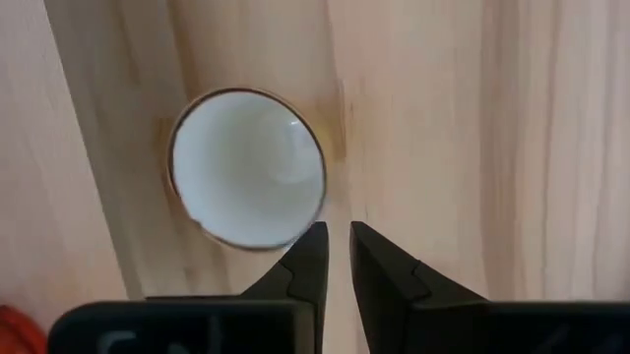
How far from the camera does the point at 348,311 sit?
1.064 ft

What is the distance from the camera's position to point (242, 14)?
27.0 cm

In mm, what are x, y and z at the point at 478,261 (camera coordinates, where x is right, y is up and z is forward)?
(152, -75, 288)

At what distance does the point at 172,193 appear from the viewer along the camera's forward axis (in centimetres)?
32.5

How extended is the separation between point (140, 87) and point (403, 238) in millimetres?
288

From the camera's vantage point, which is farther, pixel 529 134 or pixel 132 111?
pixel 132 111

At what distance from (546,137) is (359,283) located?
9.64 inches

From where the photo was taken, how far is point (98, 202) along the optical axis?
0.163 m

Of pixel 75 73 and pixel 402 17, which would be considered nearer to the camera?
pixel 75 73

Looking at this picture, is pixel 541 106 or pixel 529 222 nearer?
pixel 541 106

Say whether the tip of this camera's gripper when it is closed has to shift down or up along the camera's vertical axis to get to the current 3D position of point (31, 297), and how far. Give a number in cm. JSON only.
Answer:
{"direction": "down", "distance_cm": 5.2}

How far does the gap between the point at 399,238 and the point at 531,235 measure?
112 mm

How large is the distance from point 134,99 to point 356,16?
222mm

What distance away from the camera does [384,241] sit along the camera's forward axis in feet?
0.289

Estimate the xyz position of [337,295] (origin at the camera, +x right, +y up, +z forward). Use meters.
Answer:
(0.025, -0.119, 0.322)

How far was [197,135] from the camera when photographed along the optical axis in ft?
0.580

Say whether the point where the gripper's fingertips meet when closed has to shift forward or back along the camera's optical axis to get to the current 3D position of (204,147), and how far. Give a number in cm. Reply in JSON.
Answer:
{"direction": "forward", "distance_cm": 7.2}

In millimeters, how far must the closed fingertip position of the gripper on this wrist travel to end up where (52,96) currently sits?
153

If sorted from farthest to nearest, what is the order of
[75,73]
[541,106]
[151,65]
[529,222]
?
1. [151,65]
2. [529,222]
3. [541,106]
4. [75,73]

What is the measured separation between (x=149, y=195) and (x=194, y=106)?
200mm

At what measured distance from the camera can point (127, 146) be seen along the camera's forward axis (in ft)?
1.054

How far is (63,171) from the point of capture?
0.161 metres

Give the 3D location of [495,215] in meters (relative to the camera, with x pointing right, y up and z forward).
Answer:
(0.160, -0.032, 0.276)

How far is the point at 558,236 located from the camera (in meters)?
0.271

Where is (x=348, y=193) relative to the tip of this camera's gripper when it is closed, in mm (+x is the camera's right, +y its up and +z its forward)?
(23, 5, 184)

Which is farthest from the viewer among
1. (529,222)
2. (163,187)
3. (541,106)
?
(163,187)

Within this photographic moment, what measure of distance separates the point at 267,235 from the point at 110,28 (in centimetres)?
26.1
